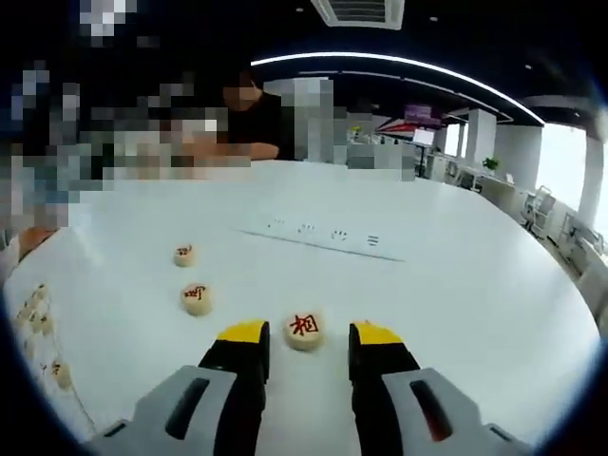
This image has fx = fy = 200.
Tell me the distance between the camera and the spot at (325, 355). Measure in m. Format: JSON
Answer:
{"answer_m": 0.108}
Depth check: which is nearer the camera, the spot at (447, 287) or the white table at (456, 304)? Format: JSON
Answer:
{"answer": "white table at (456, 304)"}
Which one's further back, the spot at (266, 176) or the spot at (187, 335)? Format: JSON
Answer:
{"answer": "spot at (266, 176)"}
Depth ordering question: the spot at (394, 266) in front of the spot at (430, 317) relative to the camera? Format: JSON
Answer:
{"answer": false}
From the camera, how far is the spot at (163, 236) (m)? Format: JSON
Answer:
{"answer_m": 0.229}
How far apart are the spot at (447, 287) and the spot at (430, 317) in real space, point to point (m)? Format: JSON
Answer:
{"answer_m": 0.052}
